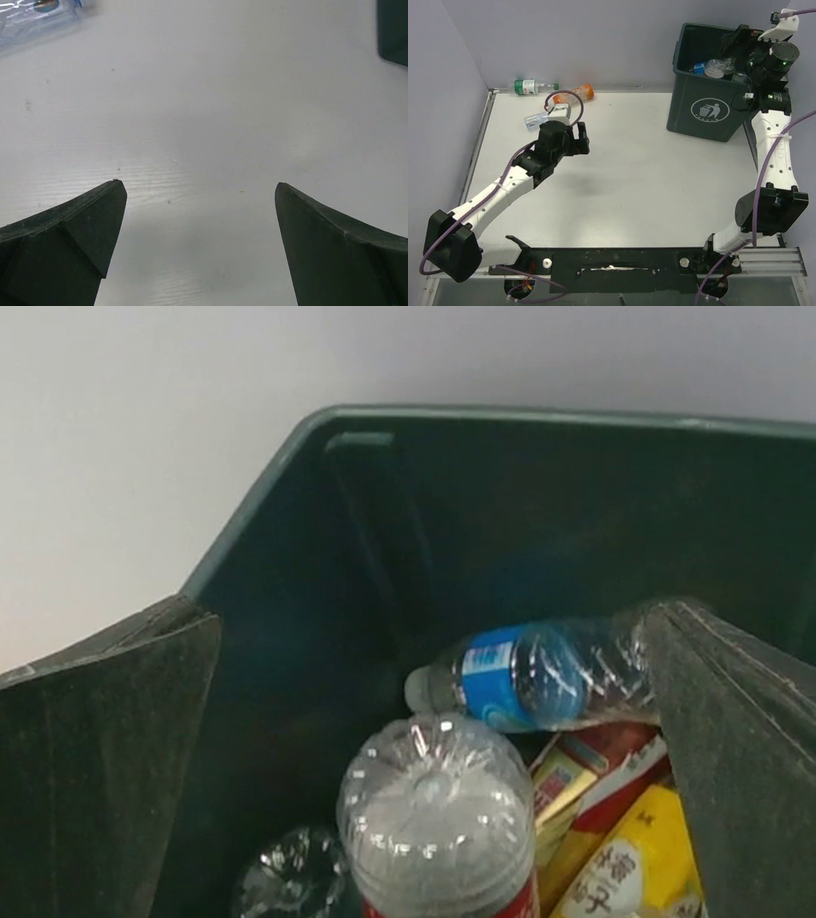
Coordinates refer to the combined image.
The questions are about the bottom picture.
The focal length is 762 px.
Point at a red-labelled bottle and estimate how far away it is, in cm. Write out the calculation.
Pixel: (442, 822)
Edge pixels: (340, 835), (534, 826)
Size in the image = sqrt((534 - 340)**2 + (835 - 826)**2) = 194 px
True size ~ 6.6 cm
Depth = focal length * true size / size in the image = 762 * 6.6 / 194 = 25.9 cm
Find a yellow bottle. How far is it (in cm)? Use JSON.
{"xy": [632, 874], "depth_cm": 40.2}
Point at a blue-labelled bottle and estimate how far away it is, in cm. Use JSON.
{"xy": [528, 672], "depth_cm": 42.8}
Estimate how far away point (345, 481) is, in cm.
41.7
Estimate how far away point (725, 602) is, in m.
0.409
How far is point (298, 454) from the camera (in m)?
0.384
